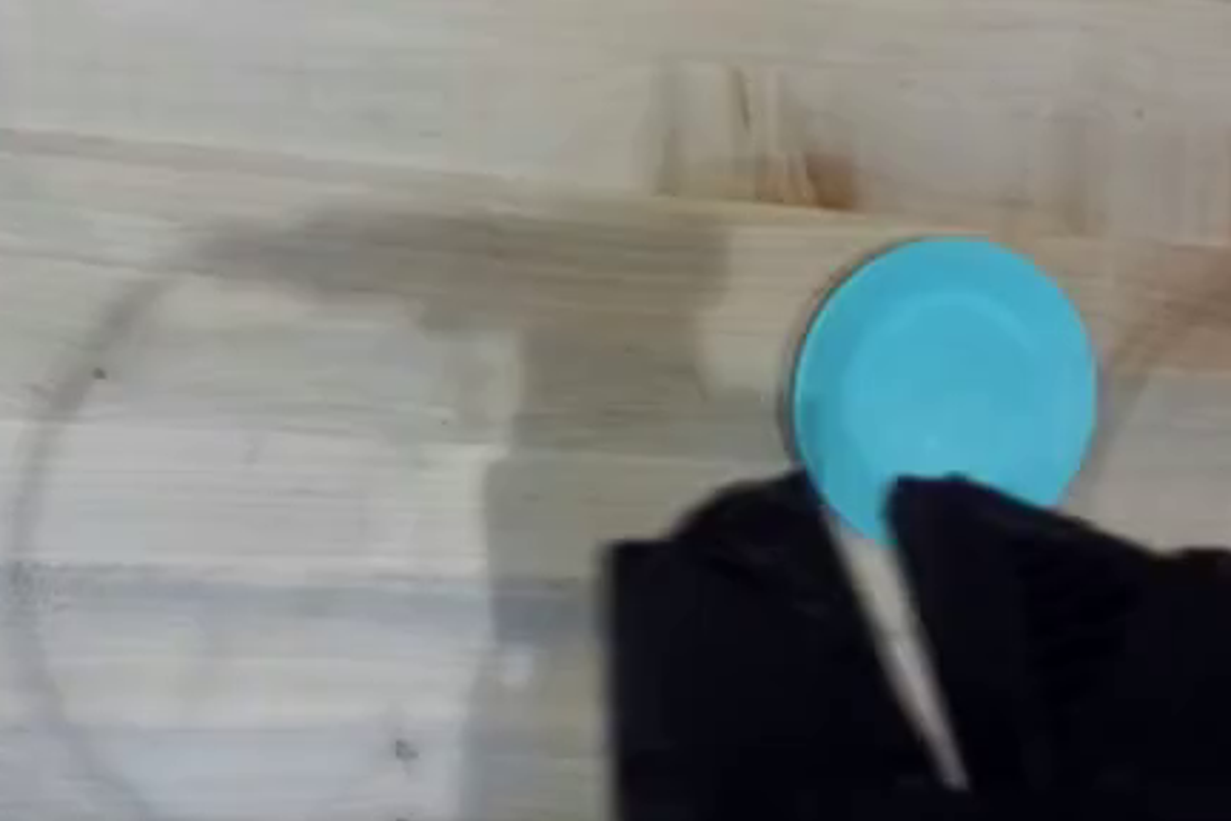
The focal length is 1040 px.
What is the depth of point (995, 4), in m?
0.371
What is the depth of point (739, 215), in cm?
36.3
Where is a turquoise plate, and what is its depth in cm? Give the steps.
Pixel: (944, 386)
Edge pixels: (788, 410), (1093, 352)
Apparent size = √((1093 - 788)² + (410 - 352)²) = 310 px
Real size ≈ 11.6 cm
Distance = focal length · real size / apparent size = 1040 · 11.6 / 310 = 38.9 cm
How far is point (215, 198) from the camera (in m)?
0.336
